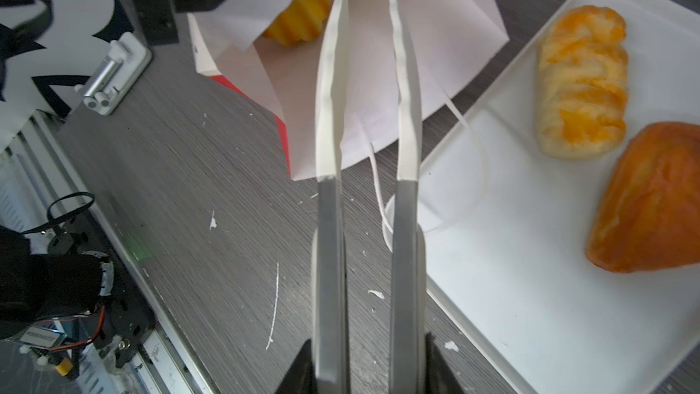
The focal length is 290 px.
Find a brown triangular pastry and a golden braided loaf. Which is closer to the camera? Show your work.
Brown triangular pastry: at (697, 198), depth ≈ 18.8 cm
Golden braided loaf: at (582, 83), depth ≈ 22.2 cm
Depths: 18.8 < 22.2
Closer to the camera: brown triangular pastry
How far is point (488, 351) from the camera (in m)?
0.237
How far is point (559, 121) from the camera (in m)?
0.221
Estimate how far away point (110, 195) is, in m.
0.392
